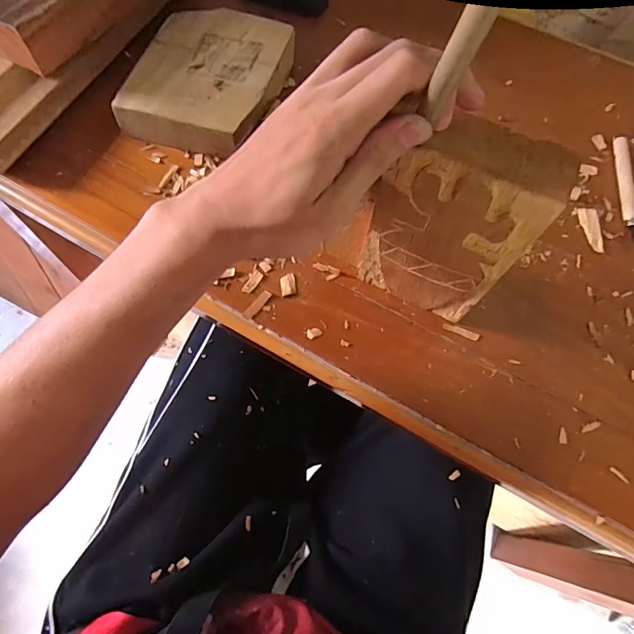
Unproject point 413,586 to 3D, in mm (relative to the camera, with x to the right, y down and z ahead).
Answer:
(88, 246, 414)

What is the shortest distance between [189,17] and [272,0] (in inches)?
4.55

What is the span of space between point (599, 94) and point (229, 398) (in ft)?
1.669

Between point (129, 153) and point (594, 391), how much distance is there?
18.16 inches

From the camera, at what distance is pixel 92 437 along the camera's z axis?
279mm

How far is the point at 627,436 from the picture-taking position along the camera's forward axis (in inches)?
13.54

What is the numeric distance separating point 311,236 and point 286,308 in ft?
0.496

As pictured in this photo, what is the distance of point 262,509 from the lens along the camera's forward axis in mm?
432

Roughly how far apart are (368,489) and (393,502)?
0.027 metres

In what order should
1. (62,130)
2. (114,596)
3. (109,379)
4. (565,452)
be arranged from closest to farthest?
1. (109,379)
2. (565,452)
3. (114,596)
4. (62,130)

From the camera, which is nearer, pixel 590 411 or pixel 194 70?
pixel 590 411

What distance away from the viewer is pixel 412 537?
0.435 meters

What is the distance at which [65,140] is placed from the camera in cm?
42.7

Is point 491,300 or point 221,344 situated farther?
point 221,344

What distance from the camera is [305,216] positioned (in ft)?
0.705

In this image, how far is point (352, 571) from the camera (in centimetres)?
42.3

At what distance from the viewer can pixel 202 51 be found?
416mm

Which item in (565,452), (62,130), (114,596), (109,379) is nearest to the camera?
(109,379)

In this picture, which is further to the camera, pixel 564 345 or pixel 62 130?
pixel 62 130

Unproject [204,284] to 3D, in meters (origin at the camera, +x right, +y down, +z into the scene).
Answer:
(-0.064, -0.018, 0.248)

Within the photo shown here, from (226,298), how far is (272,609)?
0.269 metres

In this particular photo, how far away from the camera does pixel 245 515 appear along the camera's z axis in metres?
0.423

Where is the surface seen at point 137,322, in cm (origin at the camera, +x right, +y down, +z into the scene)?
(-9.7, 0.2, 23.5)
